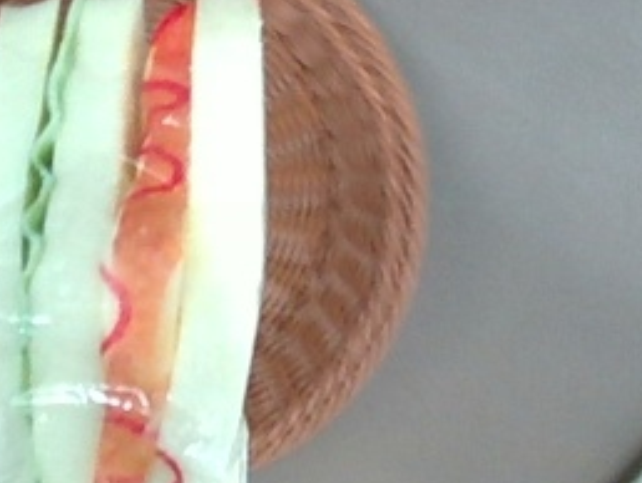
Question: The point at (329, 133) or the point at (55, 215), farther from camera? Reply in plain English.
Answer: The point at (329, 133) sits farther back.

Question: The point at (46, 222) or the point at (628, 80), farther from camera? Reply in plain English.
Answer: The point at (628, 80) sits farther back.

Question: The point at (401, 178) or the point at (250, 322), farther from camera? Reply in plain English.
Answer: The point at (401, 178) sits farther back.

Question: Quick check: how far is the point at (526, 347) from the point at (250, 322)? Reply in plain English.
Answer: I get 39.8 cm.

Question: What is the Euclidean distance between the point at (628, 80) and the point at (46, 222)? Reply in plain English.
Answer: Close to 39.0 cm.

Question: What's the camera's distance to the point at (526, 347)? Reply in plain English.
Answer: Roughly 51.7 cm.

